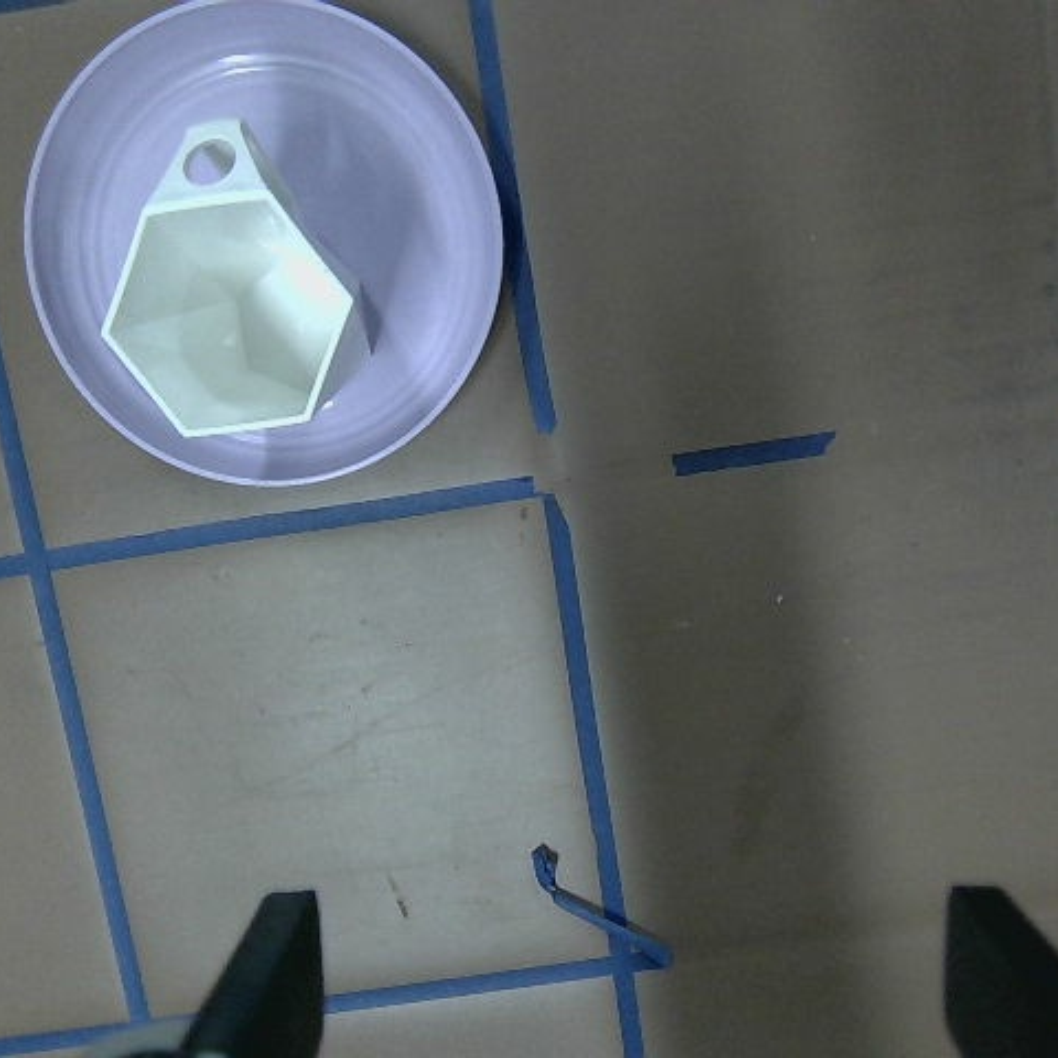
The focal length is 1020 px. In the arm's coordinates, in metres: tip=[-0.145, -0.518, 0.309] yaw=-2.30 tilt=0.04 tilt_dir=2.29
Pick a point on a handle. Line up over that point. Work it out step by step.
Handle: at (212, 157)
Spot straight below the gripper: (590, 556)
Gap right in the picture ≈ -0.137 m
Gap up in the picture ≈ 0.161 m
Picture right, in the arm's axes = (cos(yaw), sin(yaw)) = (cos(-2.30), sin(-2.30)) = (-0.666, -0.746)
Picture up, in the arm's axes = (-sin(yaw), cos(yaw)) = (0.746, -0.666)
Move = gap right × picture right + gap up × picture up = -0.137 × (-0.666, -0.746) + 0.161 × (0.746, -0.666) = (0.211, -0.005) m
Goal = tip + move = (-0.145, -0.518) + (0.211, -0.005) = (0.066, -0.523) m
Distance to move = √(0.211² + (-0.005)²) = 0.211 m
Already lined up (within 0.02 m)? 0.211 ≥ 0.02, so no
